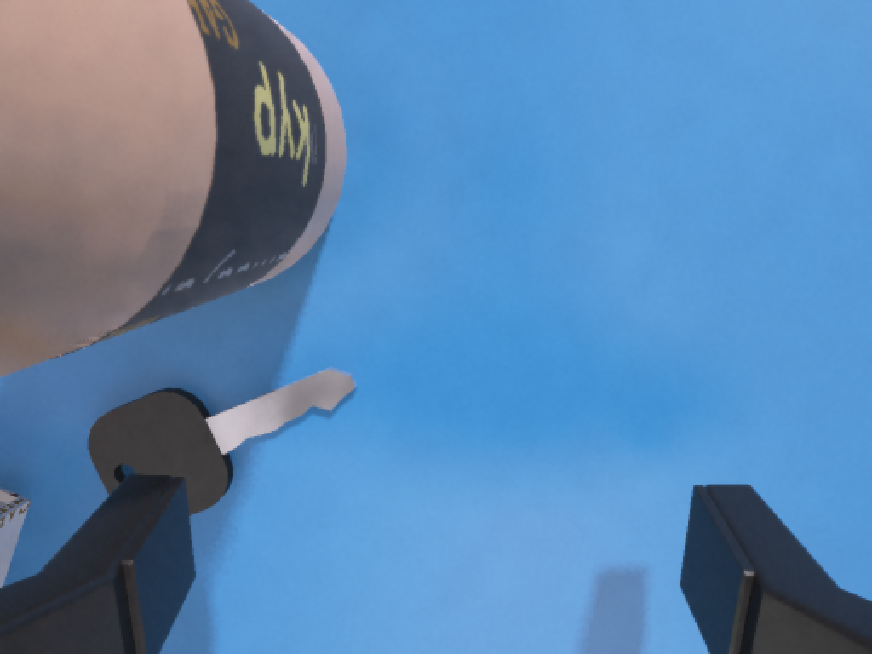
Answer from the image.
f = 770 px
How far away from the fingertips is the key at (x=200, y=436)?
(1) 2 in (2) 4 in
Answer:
1
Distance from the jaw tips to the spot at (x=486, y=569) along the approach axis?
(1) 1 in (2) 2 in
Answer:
1
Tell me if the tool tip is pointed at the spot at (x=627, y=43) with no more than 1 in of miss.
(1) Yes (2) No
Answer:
2
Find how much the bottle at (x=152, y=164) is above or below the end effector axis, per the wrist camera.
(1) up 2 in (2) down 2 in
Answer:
1
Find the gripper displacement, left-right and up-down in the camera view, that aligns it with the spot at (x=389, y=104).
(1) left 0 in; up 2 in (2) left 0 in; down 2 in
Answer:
1
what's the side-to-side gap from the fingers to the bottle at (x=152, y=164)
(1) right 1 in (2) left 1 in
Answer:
2
